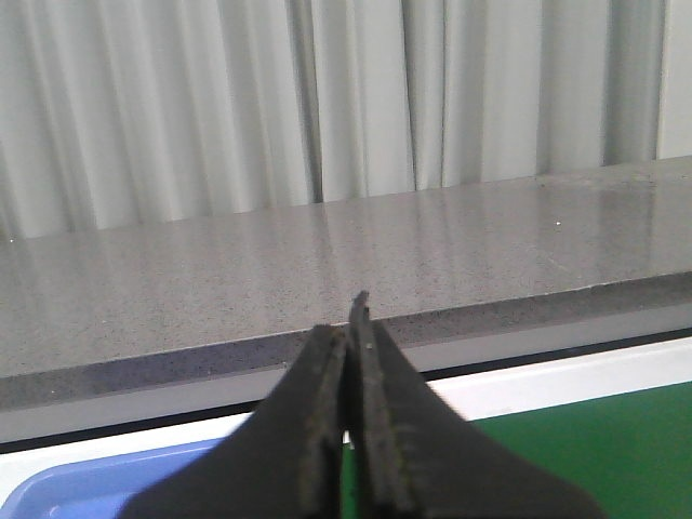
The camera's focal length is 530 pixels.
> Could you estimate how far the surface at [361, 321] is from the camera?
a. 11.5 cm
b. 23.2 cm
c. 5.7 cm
a
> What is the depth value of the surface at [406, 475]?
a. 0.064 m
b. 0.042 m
a
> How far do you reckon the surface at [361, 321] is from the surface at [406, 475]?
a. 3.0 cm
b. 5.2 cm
b
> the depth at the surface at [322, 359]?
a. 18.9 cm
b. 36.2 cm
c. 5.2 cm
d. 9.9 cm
d
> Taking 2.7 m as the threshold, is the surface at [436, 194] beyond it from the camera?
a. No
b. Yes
a
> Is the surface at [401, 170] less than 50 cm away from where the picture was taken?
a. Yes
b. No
b
